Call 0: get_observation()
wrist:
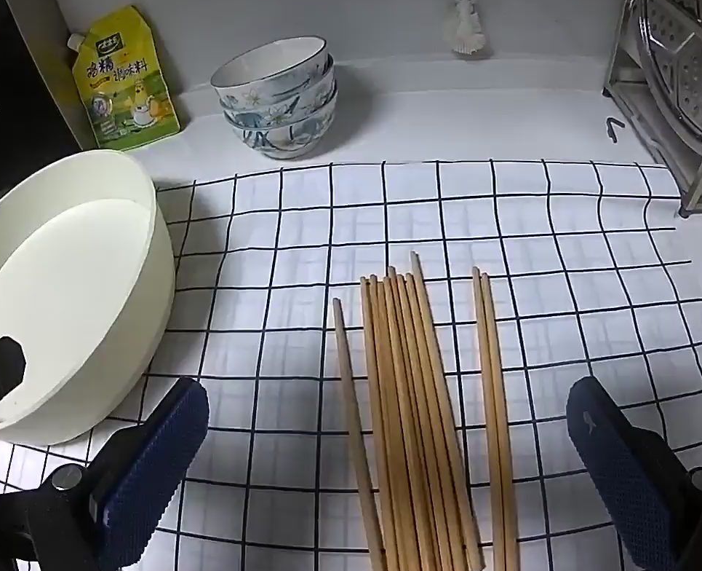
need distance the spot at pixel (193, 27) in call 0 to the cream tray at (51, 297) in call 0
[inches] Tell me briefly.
Close to 13.1 in.
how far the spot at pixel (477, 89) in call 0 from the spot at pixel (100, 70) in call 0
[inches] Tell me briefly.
I'd say 18.5 in.
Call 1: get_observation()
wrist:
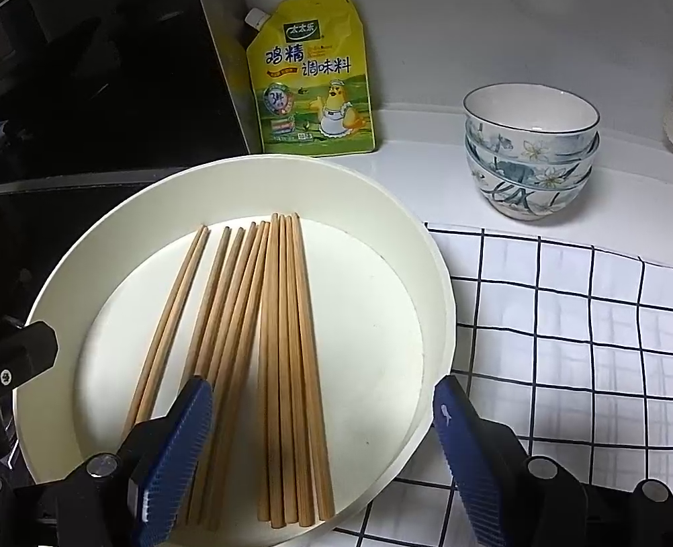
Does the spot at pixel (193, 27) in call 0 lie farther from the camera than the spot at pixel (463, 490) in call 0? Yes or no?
yes
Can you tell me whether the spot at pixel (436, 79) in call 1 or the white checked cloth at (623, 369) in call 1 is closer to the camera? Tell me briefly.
That would be the white checked cloth at (623, 369) in call 1.
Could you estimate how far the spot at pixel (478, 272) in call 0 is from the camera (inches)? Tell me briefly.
Its depth is about 13.2 in.
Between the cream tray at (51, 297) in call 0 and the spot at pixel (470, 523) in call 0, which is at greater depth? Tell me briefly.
Looks like the cream tray at (51, 297) in call 0.
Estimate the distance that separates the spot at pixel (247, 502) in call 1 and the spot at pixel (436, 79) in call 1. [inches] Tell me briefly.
I'd say 16.1 in.
